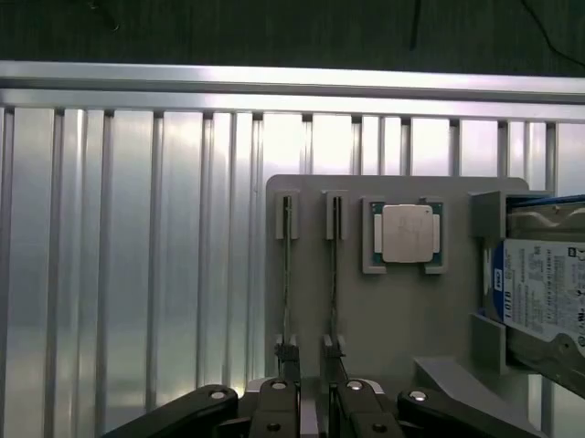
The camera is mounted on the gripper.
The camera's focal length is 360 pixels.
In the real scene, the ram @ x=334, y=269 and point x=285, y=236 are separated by 0.046 meters, point to point.
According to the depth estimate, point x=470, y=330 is 0.279 meters from the camera.
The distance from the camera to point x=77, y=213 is 0.284 meters.
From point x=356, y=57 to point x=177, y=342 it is 1.100 meters.
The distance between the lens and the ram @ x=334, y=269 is 0.273 meters.
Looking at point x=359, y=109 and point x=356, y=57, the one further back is point x=356, y=57.
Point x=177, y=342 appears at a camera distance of 0.284 meters.
